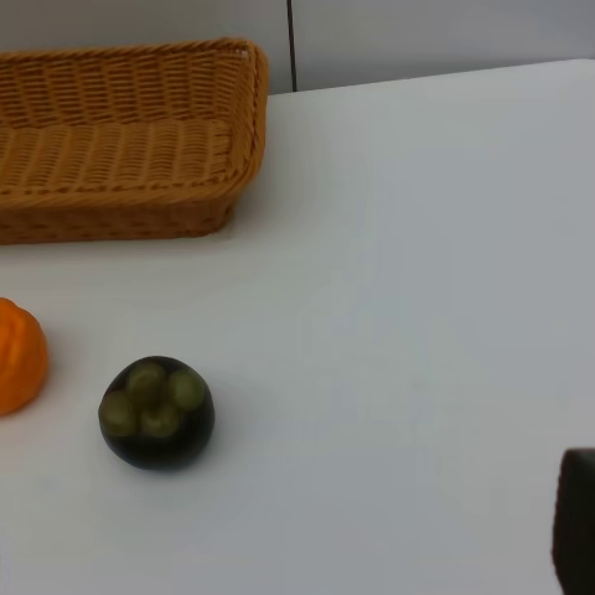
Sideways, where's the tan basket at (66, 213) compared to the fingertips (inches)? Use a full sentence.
Taken left-right from the claw, the tan basket is located 4.5 inches left.
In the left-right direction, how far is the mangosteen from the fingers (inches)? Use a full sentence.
The side offset from the fingertips to the mangosteen works out to 1.8 inches left.
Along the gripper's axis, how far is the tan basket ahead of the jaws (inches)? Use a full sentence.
The tan basket lies ahead of the gripper tips, along the gripper axis, by 15.1 inches.
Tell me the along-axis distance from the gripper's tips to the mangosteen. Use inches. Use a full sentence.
Depth-wise, along the approach, the mangosteen lies in front of the fingers by 9.3 inches.
